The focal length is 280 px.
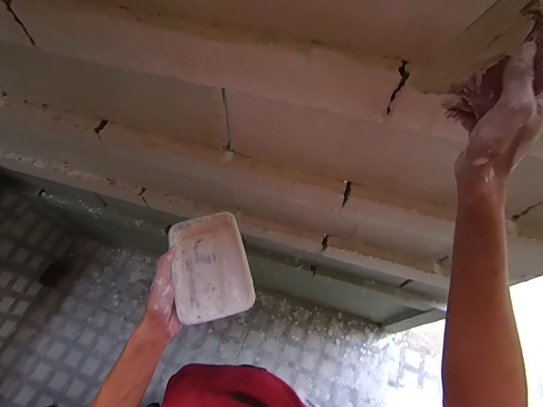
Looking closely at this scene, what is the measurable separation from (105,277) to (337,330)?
131.0cm

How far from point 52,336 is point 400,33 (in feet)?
6.009

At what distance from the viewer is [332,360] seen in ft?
4.680

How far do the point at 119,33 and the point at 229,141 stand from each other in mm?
278

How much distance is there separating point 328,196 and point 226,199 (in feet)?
1.149

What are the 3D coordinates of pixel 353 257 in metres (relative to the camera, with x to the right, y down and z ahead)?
(0.249, 0.163, 0.836)

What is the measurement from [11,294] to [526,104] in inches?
72.52

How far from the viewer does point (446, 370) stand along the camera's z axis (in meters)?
0.301

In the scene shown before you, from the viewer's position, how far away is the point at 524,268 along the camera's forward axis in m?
0.702

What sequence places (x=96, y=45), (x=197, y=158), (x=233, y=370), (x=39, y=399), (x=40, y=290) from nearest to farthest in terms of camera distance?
(x=96, y=45), (x=233, y=370), (x=197, y=158), (x=39, y=399), (x=40, y=290)

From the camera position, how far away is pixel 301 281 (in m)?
1.565

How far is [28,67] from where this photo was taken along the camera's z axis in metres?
0.613

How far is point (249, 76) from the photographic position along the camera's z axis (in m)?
0.443

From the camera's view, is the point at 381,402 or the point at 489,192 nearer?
the point at 489,192

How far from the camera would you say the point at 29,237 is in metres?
1.340

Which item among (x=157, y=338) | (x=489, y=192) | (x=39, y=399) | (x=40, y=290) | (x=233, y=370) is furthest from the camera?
(x=40, y=290)

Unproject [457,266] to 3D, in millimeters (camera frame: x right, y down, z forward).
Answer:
(202, 68, 299)

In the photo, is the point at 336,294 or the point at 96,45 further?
the point at 336,294

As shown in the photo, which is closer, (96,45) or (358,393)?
(96,45)

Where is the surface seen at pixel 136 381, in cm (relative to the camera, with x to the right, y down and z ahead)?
(-18.5, 24.4, 37.7)

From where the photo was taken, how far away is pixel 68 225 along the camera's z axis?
4.899 ft

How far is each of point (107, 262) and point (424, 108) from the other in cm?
170.2

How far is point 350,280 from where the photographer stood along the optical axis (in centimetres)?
106.8
